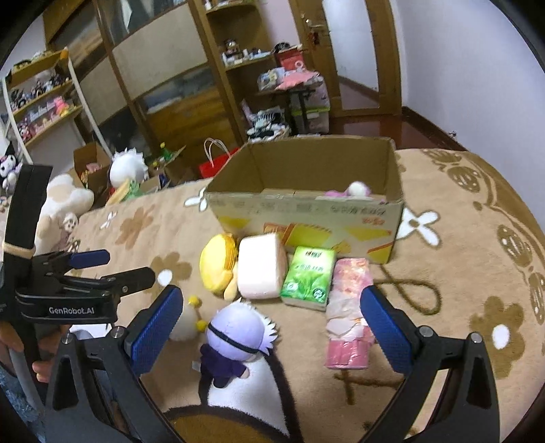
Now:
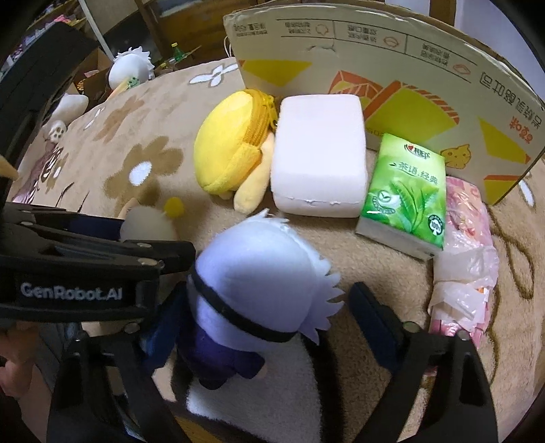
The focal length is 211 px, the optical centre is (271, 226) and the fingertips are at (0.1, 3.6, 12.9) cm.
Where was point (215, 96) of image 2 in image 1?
[205, 220]
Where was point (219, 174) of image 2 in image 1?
[215, 283]
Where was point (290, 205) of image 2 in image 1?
[247, 295]
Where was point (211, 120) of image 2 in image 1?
[206, 253]
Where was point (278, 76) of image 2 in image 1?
[237, 224]
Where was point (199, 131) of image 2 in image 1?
[201, 257]
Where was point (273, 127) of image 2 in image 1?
[237, 259]
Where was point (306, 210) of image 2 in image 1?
[255, 296]
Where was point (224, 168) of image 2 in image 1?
[217, 281]
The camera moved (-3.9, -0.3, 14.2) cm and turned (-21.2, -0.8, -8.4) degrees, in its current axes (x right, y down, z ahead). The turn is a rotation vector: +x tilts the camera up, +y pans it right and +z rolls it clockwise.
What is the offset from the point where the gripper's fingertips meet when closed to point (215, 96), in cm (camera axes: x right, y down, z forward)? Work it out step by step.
In image 1: (205, 220)
Lens distortion: too large to triangulate
Estimated depth ≈ 23.4 cm
Right of the camera ≈ -7.5 cm
Down from the camera ≈ -17.3 cm
Offset = (right, down, depth) - fingertips = (-7.5, -17.3, 23.4) - (0.1, 3.6, 12.9) = (-7.6, -20.9, 10.5) cm
Between the fingers? no
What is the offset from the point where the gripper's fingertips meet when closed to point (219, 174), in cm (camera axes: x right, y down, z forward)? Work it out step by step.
In image 1: (215, 283)
Lens distortion: too large to triangulate
Estimated depth ≈ 12.0 cm
Right of the camera ≈ -3.1 cm
Down from the camera ≈ -3.1 cm
Offset = (right, down, depth) - fingertips = (-3.1, -3.1, 12.0) - (0.1, 3.6, 12.9) = (-3.2, -6.7, -0.9) cm
Between the fingers? no
